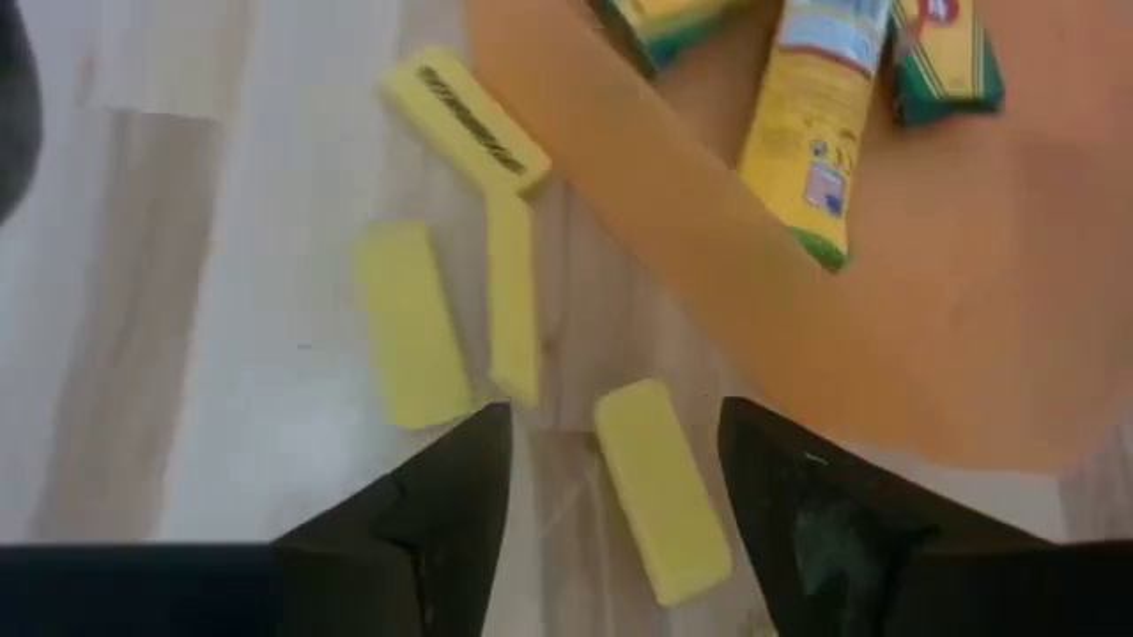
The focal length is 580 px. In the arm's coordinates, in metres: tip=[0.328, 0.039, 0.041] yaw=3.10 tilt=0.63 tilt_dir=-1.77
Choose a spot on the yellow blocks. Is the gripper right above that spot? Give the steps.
Yellow blocks: at (659, 491)
Going straight down, the gripper lands at: (584, 443)
Error right in the image ≈ 0.019 m
Error up in the image ≈ -0.013 m
Image right, in the arm's axes = (cos(yaw), sin(yaw)) = (cos(3.10), sin(3.10)) = (-0.999, 0.042)
Image up, in the arm's axes = (-sin(yaw), cos(yaw)) = (-0.042, -0.999)
Move = error right × image right + error up × image up = 0.019 × (-0.999, 0.042) + (-0.013) × (-0.042, -0.999) = (-0.018, 0.014) m
New position = tip + move = (0.328, 0.039) + (-0.018, 0.014) = (0.310, 0.053) m
Length of the move = √((-0.018)² + 0.014²) = 0.023 m
Lined up (within 0.02 m)? 0.023 ≥ 0.02, so no
